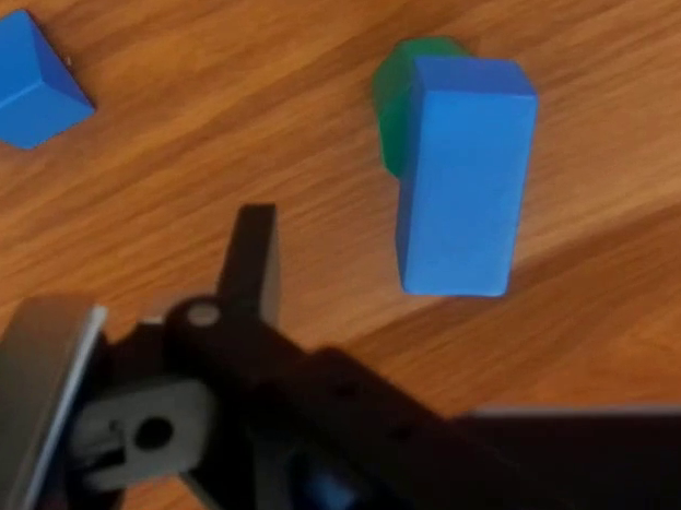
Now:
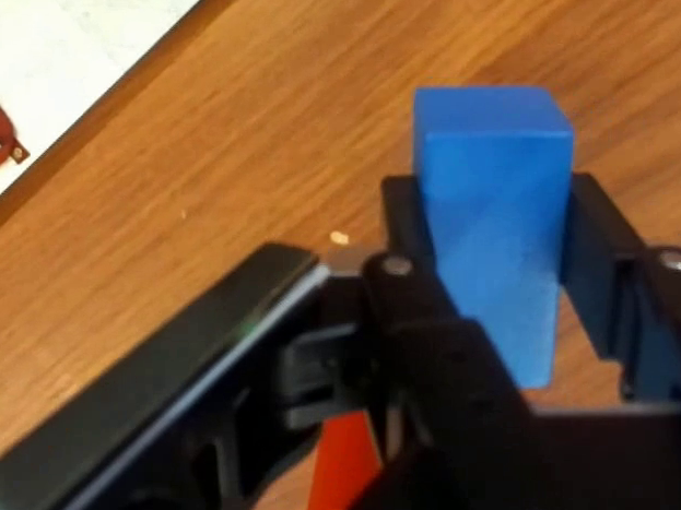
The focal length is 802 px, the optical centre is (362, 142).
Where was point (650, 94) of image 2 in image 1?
out of view
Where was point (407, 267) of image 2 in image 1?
on the gripper
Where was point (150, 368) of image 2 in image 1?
on the gripper
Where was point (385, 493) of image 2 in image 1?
on the gripper
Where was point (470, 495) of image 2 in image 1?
on the gripper
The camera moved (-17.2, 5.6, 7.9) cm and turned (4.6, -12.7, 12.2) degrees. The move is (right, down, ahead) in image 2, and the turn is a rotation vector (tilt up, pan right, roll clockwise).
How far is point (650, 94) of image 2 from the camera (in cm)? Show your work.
Match in image 1: out of view, so can't triangulate
Depth ≈ 22.0 cm
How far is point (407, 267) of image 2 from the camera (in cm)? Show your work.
Match in image 1: it moves with the camera, so can't triangulate
Depth ≈ 12.6 cm
